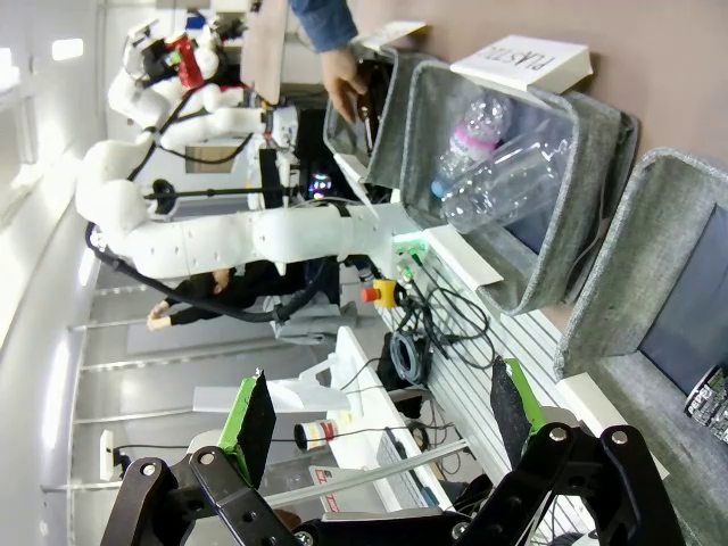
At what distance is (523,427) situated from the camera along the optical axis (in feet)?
0.352

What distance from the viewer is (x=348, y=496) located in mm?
1078

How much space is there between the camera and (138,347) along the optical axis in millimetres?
3156

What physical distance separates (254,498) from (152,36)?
1.023 m

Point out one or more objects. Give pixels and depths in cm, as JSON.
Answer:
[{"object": "CAN basket", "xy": [637, 228], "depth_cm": 28.3}]

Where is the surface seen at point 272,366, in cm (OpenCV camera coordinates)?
(-76.7, 72.3, 338.4)

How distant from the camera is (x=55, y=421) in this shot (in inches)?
91.37

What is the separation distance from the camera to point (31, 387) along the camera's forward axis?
2.111 metres

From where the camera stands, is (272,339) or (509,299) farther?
(272,339)

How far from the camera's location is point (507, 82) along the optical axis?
34.9 cm

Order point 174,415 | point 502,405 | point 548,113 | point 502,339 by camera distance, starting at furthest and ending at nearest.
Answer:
point 174,415
point 502,339
point 548,113
point 502,405

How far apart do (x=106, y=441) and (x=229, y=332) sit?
3171mm

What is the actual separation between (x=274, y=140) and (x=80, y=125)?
10.279 feet

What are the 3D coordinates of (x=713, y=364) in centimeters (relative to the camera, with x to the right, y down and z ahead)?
(30.7, 7.4, 26.5)

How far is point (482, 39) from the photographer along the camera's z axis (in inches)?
19.61

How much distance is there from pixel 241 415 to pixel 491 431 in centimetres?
78.7

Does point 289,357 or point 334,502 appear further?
point 289,357

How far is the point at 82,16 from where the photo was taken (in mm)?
2993
